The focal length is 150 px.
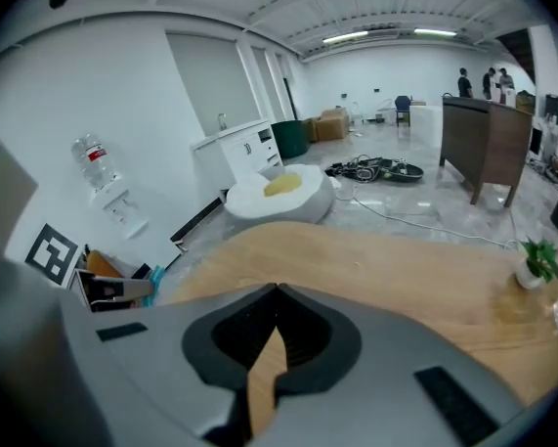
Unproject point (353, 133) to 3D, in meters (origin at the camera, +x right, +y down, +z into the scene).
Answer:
(1.862, -2.212, 3.036)

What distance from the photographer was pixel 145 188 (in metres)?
1.08

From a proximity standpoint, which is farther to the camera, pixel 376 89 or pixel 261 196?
pixel 376 89

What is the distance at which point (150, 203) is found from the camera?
1154 mm

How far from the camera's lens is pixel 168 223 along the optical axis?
1.33 metres

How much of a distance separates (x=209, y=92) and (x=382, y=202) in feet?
8.19

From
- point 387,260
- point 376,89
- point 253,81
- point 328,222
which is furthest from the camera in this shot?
point 376,89

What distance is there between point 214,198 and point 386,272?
74.55 inches

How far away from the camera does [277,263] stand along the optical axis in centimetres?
32.1

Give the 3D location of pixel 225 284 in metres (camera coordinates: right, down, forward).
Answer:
(-0.122, 0.140, 0.316)

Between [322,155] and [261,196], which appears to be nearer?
[261,196]

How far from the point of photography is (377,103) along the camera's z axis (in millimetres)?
3324

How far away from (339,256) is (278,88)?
4164mm

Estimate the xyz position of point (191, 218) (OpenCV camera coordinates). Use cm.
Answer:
(-100.5, -4.3, 154.1)

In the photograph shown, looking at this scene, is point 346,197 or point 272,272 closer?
point 272,272

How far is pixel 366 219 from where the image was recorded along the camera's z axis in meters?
0.92

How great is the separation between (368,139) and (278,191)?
8.637 feet

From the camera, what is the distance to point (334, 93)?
3726mm

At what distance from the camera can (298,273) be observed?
0.29 meters

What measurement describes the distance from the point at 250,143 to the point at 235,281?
1.65 m

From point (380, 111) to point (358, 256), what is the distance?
5475 millimetres

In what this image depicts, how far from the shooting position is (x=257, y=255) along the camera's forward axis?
0.36m

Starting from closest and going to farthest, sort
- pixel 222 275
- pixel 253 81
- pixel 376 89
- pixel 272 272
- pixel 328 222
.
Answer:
1. pixel 272 272
2. pixel 222 275
3. pixel 328 222
4. pixel 253 81
5. pixel 376 89
